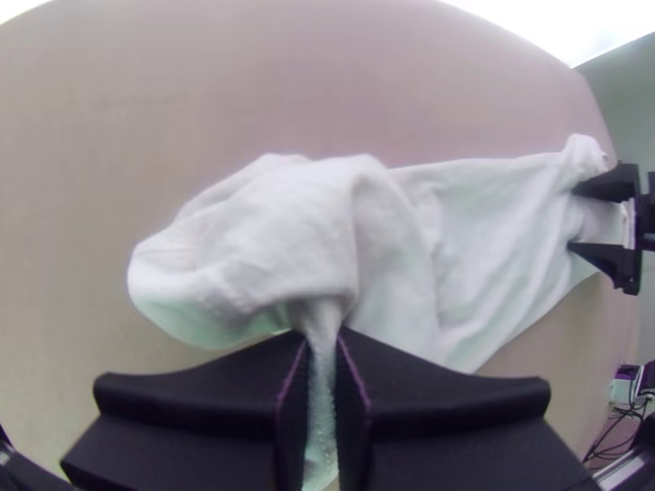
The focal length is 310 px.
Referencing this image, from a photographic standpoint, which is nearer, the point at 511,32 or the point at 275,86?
the point at 275,86

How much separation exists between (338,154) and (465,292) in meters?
0.125

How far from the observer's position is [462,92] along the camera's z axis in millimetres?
247

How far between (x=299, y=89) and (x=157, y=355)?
0.175 metres

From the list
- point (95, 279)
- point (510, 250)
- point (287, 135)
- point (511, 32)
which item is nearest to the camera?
point (95, 279)

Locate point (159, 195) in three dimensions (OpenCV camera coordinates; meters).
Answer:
(-0.086, -0.026, 0.143)

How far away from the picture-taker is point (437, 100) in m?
0.230

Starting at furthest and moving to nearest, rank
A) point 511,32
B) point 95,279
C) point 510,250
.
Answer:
point 511,32
point 510,250
point 95,279

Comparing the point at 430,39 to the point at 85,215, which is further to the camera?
the point at 430,39

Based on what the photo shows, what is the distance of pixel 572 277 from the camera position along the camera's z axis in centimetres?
26.3

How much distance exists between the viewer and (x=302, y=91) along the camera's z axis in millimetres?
182

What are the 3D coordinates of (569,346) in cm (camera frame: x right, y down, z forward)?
(29.8, 12.2, 28.5)

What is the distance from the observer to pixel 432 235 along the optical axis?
0.644 ft

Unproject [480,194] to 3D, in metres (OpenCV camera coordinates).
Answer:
(0.115, -0.039, 0.214)

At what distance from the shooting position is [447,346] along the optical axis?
188mm

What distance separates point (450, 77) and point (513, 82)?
5.33 inches

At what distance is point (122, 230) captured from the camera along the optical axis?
134 millimetres

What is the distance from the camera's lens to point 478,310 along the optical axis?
201 mm

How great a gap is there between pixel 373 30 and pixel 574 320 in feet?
1.274

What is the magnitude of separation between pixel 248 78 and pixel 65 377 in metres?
0.202

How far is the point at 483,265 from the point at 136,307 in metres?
0.222

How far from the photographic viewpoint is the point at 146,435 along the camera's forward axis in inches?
1.38

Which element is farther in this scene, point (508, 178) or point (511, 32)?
point (511, 32)
